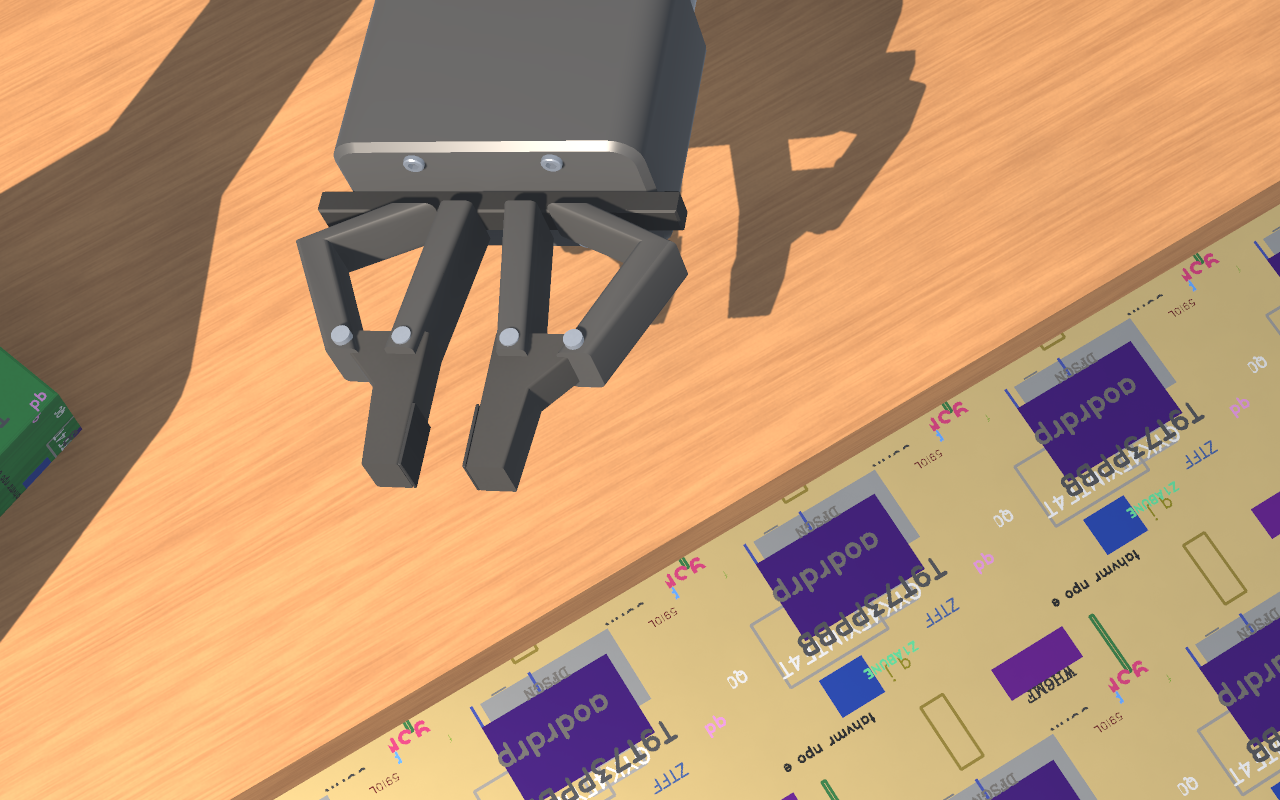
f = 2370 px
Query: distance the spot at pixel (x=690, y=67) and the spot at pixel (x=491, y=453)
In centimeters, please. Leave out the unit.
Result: 11.7
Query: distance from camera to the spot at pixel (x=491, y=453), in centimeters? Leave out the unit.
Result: 52.0
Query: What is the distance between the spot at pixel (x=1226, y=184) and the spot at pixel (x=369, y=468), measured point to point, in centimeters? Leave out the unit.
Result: 27.2
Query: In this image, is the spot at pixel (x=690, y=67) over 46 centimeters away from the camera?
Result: Yes
